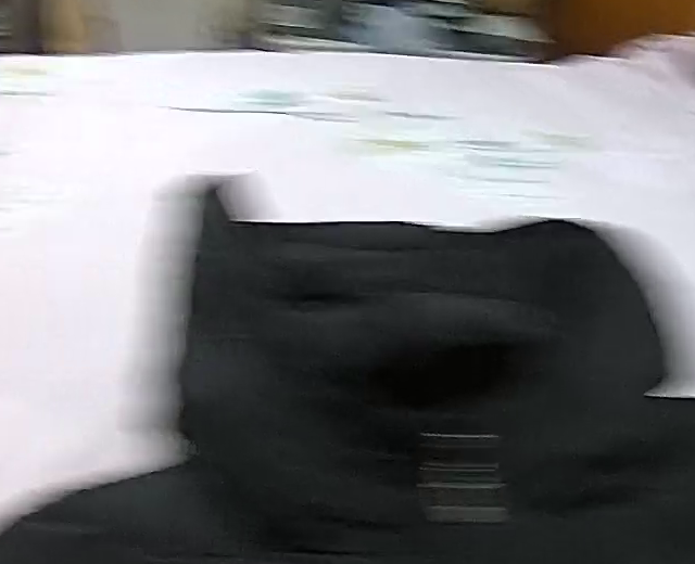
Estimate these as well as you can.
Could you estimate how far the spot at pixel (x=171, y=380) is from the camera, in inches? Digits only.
12.8
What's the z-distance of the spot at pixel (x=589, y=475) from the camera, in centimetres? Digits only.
28.9
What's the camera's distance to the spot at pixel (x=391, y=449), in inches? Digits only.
11.6
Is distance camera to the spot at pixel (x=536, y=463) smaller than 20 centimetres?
No
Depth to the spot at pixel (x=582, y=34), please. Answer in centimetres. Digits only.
165.5
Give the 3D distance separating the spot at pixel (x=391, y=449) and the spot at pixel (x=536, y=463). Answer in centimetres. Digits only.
6.9
